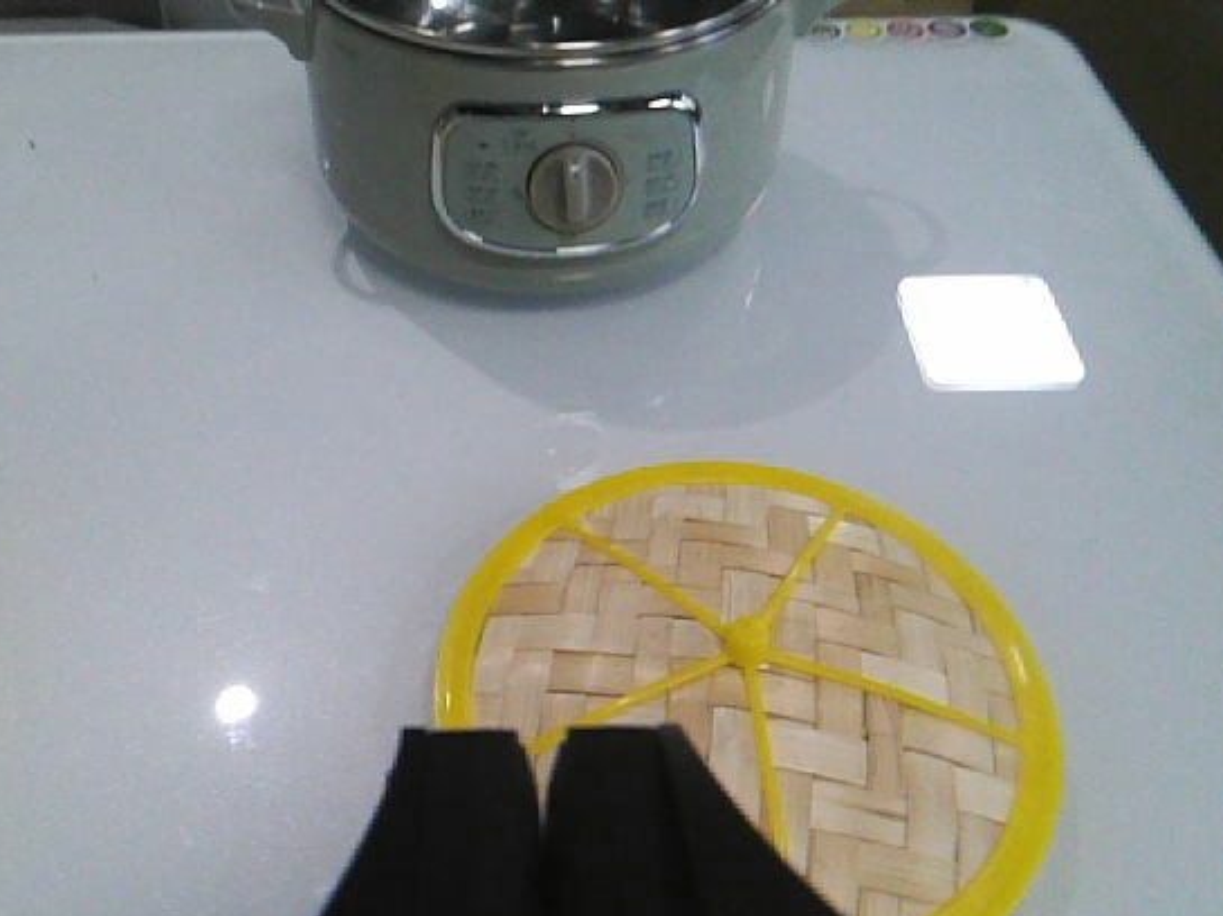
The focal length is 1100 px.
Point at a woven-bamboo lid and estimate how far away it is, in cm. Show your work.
Pixel: (856, 683)
Endpoints: (504, 541), (1055, 813)
Size in the image = sqrt((1055 - 504)^2 + (813 - 541)^2) = 614 px
True size: about 21.6 cm
Depth = focal length * true size / size in the image = 1100 * 21.6 / 614 = 38.7 cm
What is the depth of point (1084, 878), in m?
0.376
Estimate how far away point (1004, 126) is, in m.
0.668
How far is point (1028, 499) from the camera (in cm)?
48.2
